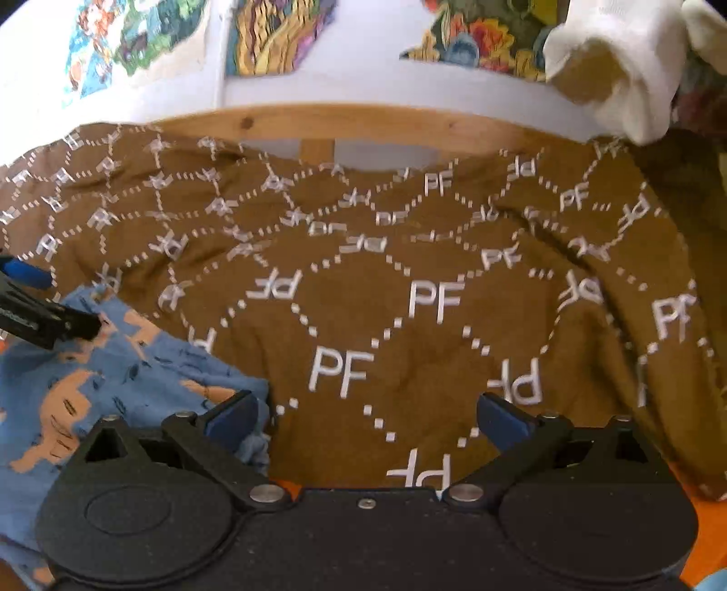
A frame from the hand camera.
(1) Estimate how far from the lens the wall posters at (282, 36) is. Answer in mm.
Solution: 393mm
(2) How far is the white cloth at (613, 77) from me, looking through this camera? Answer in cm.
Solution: 17.5cm
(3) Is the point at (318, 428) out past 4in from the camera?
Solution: yes
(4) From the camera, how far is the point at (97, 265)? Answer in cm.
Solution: 24.5cm
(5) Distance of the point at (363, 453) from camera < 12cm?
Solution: no
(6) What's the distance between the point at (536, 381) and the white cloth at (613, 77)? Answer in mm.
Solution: 264mm
